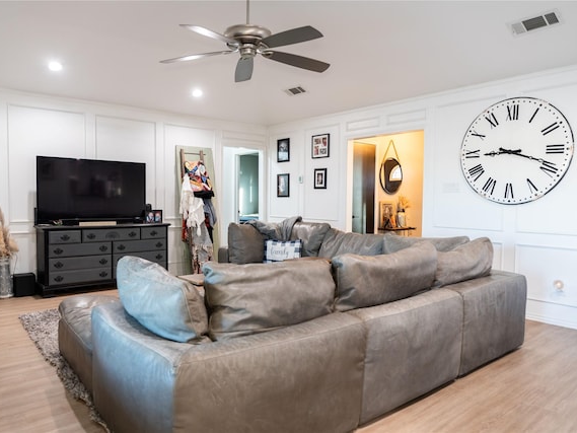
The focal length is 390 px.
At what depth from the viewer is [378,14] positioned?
12.5 ft

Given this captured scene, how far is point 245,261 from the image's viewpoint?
466 cm

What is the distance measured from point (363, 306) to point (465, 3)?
298 centimetres

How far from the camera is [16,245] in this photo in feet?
15.9

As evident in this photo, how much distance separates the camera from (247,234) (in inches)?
188

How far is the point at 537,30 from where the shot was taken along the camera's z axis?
12.2 feet

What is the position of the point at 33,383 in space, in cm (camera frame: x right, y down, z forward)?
(-168, 111, 255)

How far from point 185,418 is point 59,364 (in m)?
1.90

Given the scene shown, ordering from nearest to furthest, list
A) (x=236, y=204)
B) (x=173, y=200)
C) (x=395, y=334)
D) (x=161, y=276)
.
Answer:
(x=161, y=276), (x=395, y=334), (x=173, y=200), (x=236, y=204)

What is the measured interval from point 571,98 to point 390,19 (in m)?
2.04

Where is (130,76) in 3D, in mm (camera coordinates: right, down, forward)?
(-2051, -1813, 5043)

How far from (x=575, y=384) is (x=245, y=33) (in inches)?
129

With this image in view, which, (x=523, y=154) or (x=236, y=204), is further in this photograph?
(x=236, y=204)

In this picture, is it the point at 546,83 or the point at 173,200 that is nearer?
the point at 546,83

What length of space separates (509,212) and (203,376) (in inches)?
167

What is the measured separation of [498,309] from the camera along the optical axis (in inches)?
114

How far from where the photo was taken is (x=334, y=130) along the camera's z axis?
652cm

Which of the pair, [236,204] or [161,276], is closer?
[161,276]

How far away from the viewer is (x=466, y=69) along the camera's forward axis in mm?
4522

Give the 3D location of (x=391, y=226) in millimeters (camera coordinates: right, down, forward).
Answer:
(1823, 180, 7002)

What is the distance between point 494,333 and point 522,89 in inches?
116

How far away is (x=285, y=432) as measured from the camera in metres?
1.70

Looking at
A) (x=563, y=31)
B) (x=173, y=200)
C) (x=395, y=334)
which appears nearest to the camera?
(x=395, y=334)
